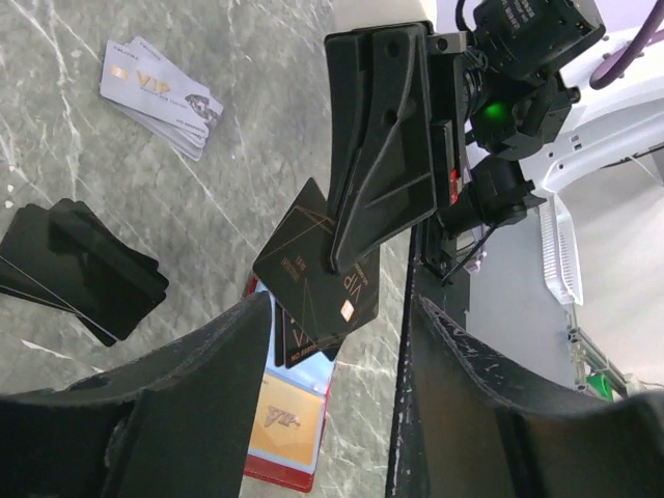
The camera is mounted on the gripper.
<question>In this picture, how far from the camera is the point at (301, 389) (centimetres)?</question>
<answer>About 36.7 centimetres.</answer>
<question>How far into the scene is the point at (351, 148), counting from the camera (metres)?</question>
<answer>About 0.232 metres.</answer>
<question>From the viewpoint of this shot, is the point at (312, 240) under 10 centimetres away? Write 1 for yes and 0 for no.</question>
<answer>0</answer>
